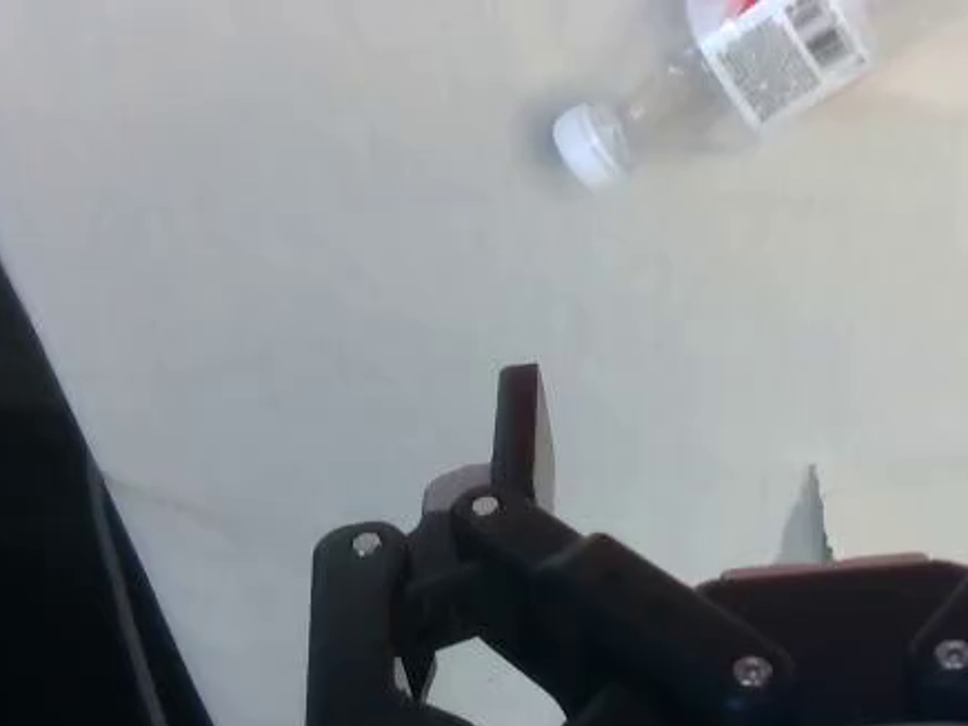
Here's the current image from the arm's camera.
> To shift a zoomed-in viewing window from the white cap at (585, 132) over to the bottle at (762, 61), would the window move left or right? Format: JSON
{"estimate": "right"}
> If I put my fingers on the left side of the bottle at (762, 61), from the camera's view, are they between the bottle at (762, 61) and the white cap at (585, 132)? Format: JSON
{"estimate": "yes"}
